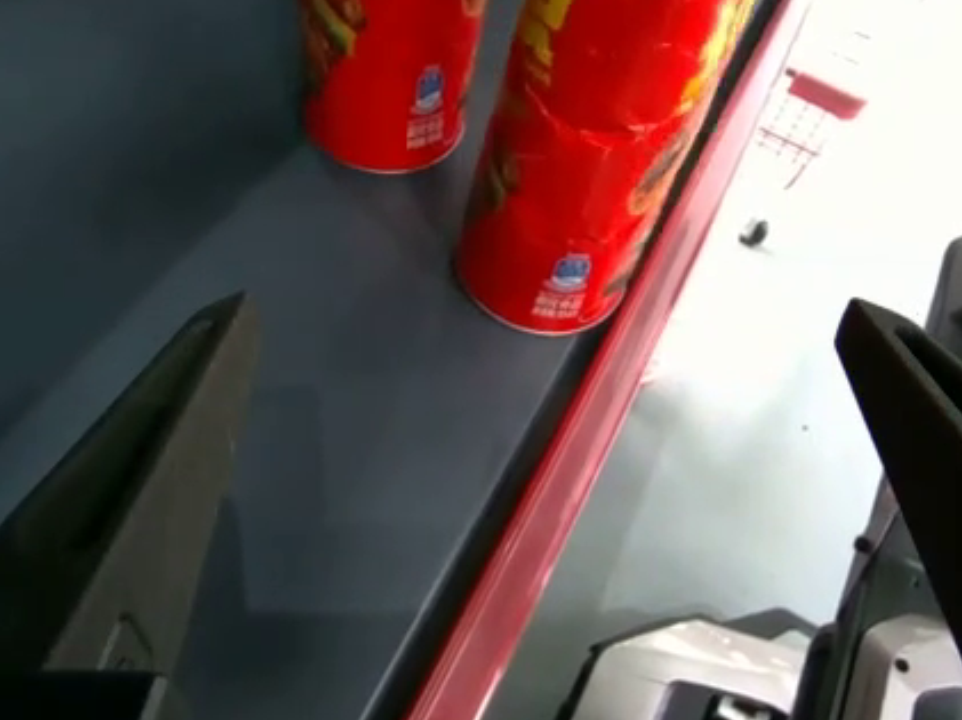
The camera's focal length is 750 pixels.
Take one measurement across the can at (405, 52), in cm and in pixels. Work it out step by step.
Real size ≈ 5.9 cm
Edges: (305, 52), (474, 52)
Size in the image = 474 - 305 = 169 px
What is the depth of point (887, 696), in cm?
38.9
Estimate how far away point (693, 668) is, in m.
0.951
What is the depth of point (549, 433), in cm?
25.6
